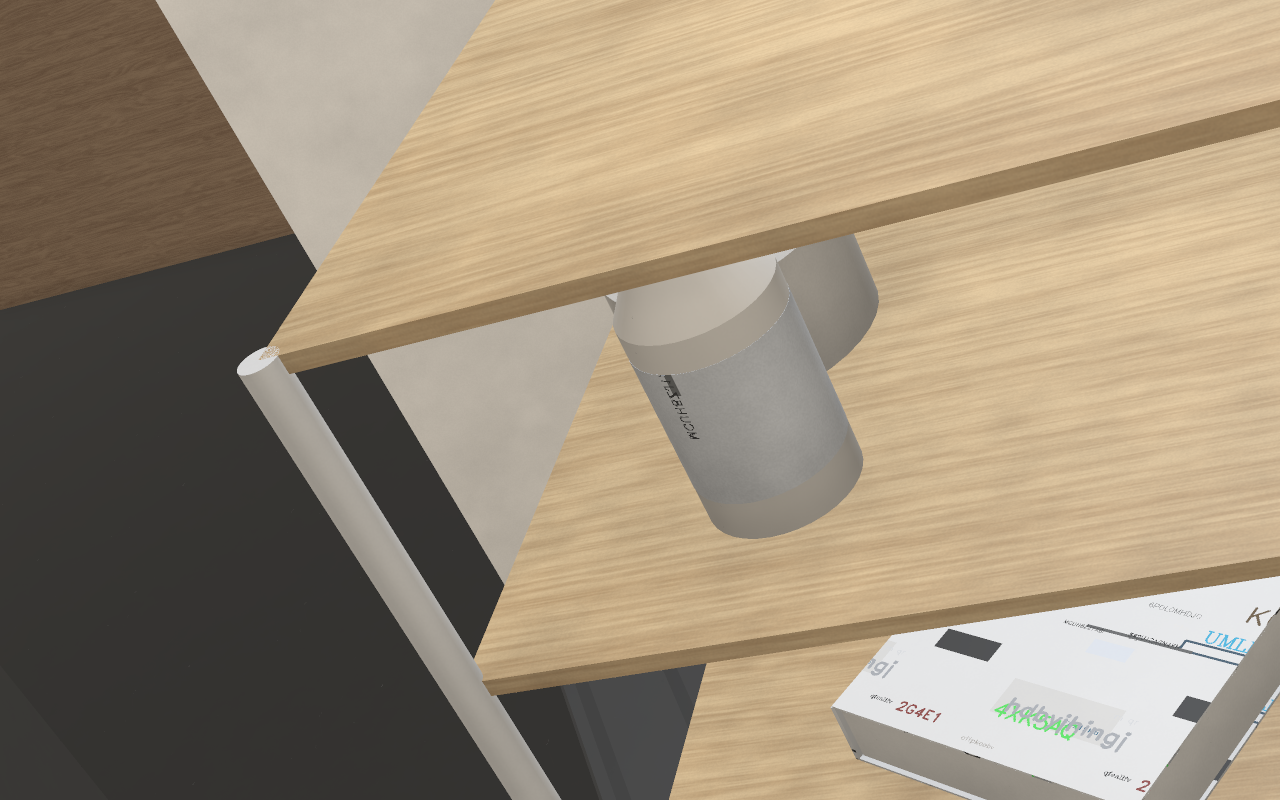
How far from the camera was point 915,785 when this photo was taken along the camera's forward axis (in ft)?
2.188

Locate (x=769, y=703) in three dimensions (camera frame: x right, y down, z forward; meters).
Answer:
(0.052, 0.121, 0.735)

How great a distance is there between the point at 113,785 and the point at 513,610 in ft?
7.041

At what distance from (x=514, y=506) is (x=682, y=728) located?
19.8 cm

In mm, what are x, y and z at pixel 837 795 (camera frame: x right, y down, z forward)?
(73, 145, 679)

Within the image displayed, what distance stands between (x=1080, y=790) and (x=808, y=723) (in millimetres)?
144

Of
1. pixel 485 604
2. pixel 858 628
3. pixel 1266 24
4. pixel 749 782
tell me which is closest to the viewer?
pixel 1266 24

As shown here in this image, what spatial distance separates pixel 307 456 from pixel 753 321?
0.138 meters

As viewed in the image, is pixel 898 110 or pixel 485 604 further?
pixel 485 604

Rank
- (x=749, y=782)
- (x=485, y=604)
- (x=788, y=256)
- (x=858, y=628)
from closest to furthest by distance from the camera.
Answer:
(x=858, y=628) < (x=788, y=256) < (x=749, y=782) < (x=485, y=604)

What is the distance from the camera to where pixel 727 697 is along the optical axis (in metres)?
0.749

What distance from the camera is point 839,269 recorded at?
0.655 meters

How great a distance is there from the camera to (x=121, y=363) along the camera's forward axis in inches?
151.67

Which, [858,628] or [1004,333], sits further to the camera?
[1004,333]

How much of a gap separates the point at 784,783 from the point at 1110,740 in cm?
13.8

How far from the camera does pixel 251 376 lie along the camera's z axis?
0.527 m

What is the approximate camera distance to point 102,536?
3239 millimetres

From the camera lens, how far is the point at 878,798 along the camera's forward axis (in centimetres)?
66.9

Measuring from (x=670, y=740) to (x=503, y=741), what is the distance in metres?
0.369

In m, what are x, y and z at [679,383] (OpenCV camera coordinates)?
(0.012, -0.005, 0.564)

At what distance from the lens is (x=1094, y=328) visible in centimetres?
61.2

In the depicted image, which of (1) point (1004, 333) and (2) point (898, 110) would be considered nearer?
(2) point (898, 110)

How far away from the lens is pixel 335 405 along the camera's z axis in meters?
3.275
